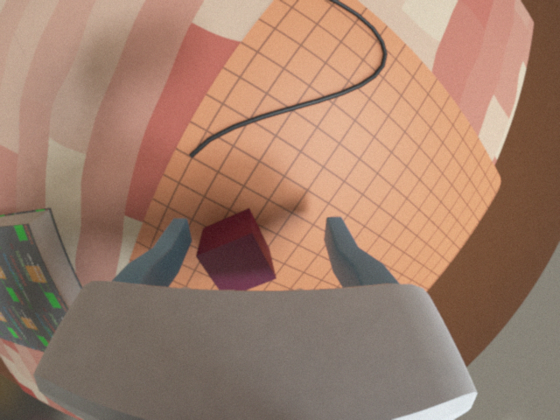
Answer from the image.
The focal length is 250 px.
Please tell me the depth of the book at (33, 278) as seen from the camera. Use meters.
0.118
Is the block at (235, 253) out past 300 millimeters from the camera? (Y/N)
N
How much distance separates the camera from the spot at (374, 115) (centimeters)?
14.3
